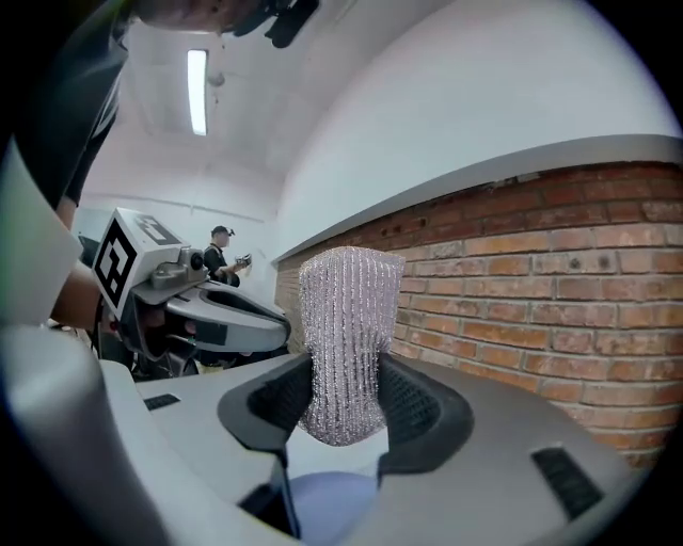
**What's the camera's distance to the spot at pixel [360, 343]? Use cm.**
roughly 9.2 cm

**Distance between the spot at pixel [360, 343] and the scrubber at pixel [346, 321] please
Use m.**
roughly 0.016 m

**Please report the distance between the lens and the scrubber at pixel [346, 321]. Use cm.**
roughly 9.6 cm

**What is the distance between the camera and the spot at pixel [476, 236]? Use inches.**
roughly 15.7 in

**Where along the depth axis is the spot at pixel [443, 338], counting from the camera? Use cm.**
roughly 43.8 cm

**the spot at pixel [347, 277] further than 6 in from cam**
no

